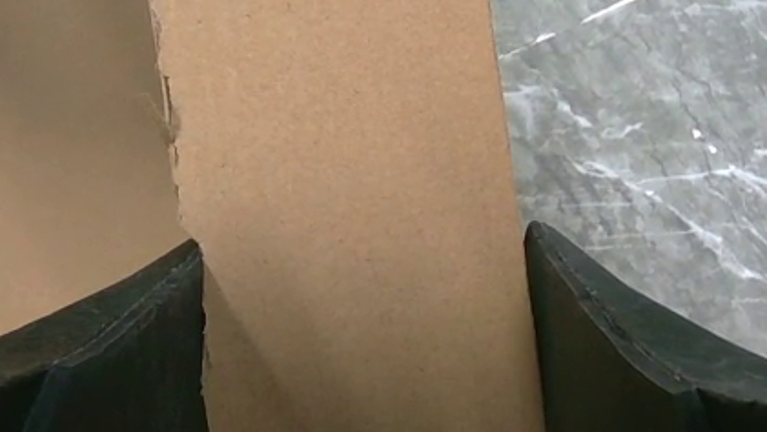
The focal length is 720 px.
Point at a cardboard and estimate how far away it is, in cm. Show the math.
Position in the image: (345, 172)
Endpoints: (208, 266), (519, 226)
Size in pixels = sqrt((519 - 208)**2 + (266 - 226)**2) = 314 px
Actual size ~ 5.4 cm
Depth = focal length * actual size / size in pixels = 720 * 5.4 / 314 = 12.4 cm
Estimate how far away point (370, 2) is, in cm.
12.4
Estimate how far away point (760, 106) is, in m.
0.335
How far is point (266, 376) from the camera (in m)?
0.119
